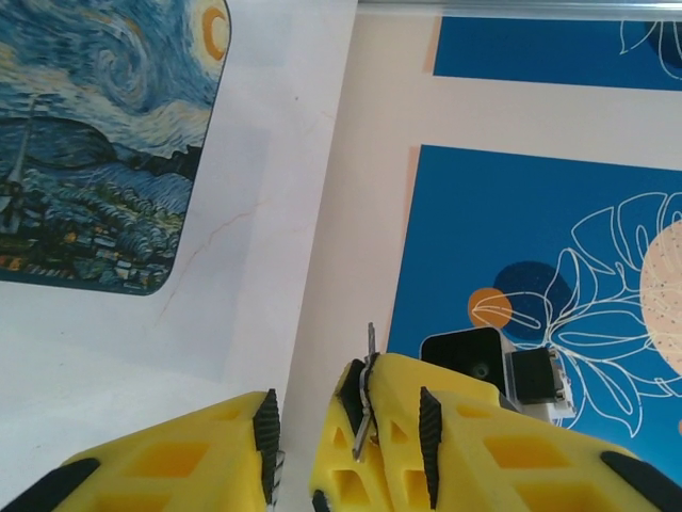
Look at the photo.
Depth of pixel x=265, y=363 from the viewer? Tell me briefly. Pixel x=265, y=363 sits about 0.498 metres away.
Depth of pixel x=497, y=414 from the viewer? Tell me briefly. Pixel x=497, y=414 sits about 0.077 metres away.
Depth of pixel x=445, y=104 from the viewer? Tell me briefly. Pixel x=445, y=104 sits about 0.639 metres away.
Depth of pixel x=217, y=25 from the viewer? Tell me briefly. Pixel x=217, y=25 sits about 0.175 metres away.
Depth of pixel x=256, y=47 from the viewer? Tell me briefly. Pixel x=256, y=47 sits about 0.359 metres away.
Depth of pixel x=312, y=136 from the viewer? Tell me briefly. Pixel x=312, y=136 sits about 0.534 metres away.
